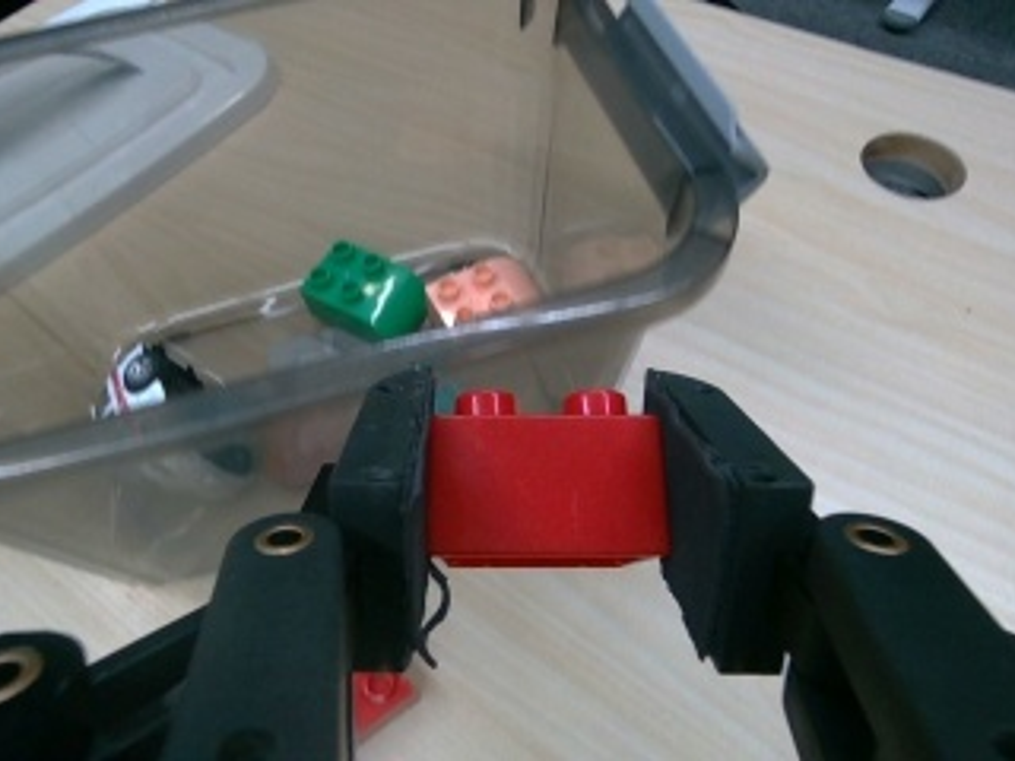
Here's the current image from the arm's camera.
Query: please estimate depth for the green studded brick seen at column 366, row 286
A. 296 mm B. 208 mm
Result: A
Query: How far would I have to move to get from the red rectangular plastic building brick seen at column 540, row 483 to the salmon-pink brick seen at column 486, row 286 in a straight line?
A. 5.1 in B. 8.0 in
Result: B
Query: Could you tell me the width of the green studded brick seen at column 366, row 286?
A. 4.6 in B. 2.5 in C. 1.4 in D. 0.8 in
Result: C
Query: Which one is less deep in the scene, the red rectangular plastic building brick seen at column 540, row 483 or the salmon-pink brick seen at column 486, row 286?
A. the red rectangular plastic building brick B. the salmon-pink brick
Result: A
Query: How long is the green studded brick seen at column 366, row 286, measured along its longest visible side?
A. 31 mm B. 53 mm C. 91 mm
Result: B
